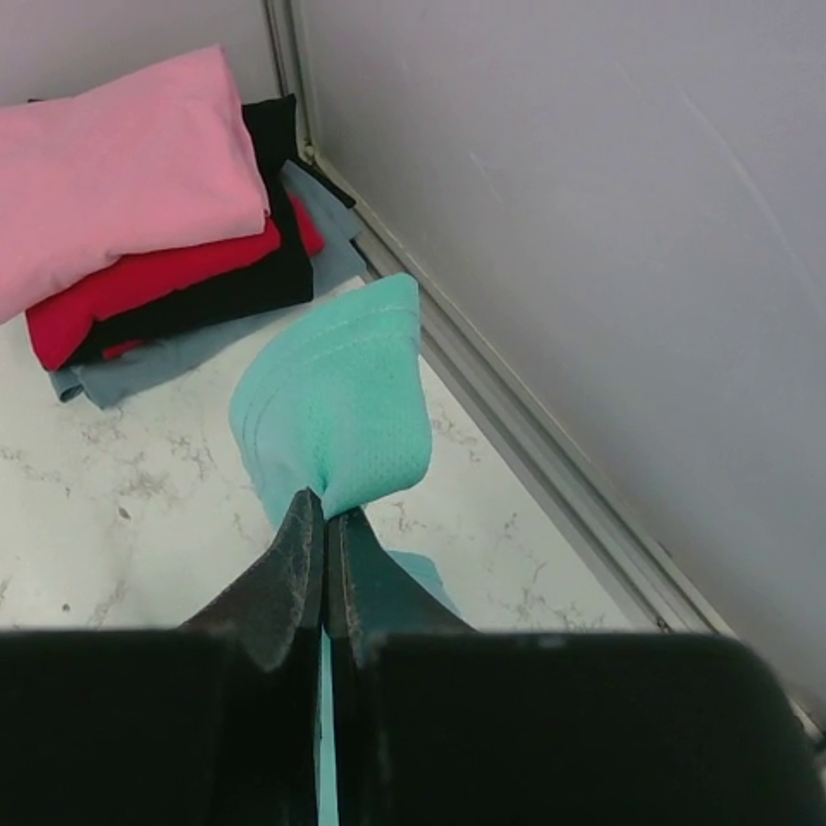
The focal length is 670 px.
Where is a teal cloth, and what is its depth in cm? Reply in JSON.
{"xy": [329, 408], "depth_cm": 14.0}
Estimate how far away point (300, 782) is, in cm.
6.4
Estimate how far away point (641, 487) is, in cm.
49.0
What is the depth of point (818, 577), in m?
0.374
